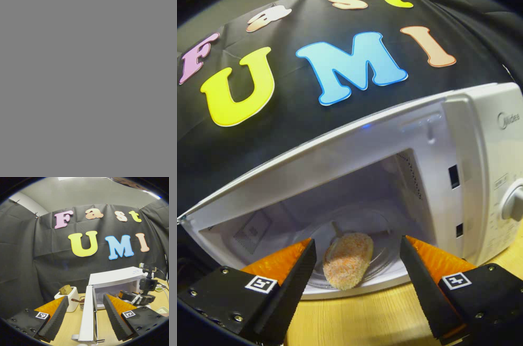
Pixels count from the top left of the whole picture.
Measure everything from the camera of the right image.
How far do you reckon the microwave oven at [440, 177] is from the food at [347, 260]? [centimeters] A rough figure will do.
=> 18cm
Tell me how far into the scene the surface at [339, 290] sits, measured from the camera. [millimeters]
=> 182mm
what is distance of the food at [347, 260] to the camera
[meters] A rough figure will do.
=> 0.21m
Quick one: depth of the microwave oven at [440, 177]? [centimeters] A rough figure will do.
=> 12cm
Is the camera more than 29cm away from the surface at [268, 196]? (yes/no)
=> no
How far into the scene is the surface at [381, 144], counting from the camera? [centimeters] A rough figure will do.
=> 11cm
